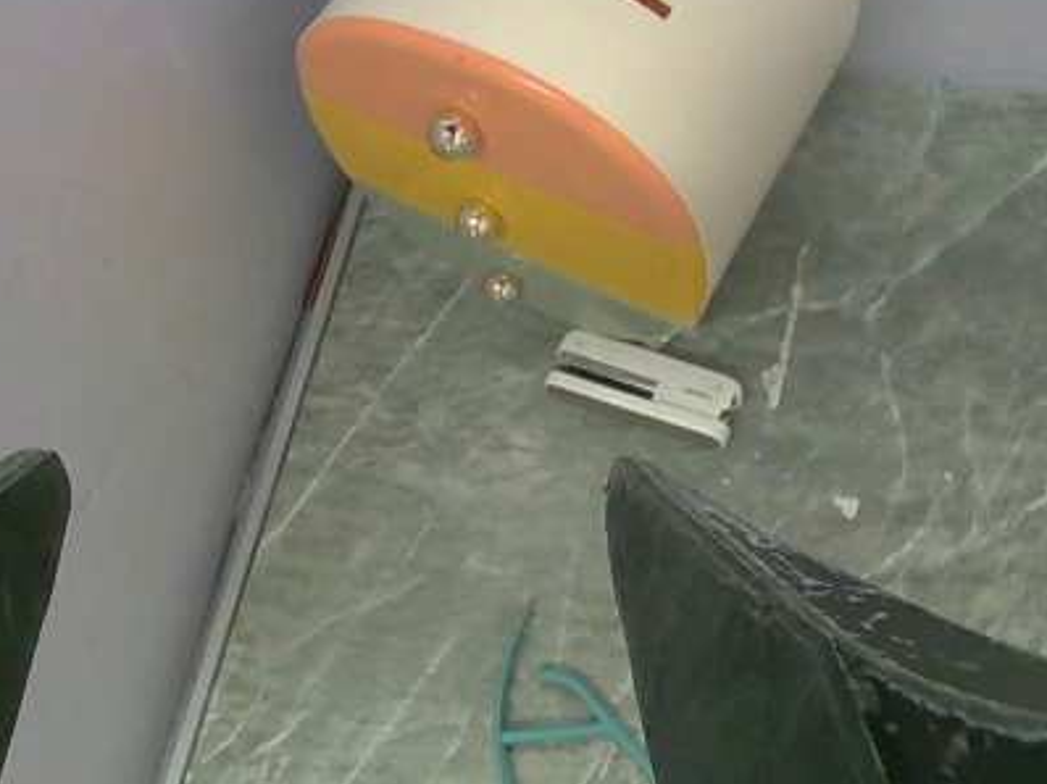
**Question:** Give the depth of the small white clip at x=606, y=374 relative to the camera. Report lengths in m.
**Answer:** about 0.588 m

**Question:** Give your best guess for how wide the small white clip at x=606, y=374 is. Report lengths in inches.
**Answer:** about 1.6 in

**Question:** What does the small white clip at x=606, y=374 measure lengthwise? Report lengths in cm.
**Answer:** about 10.2 cm

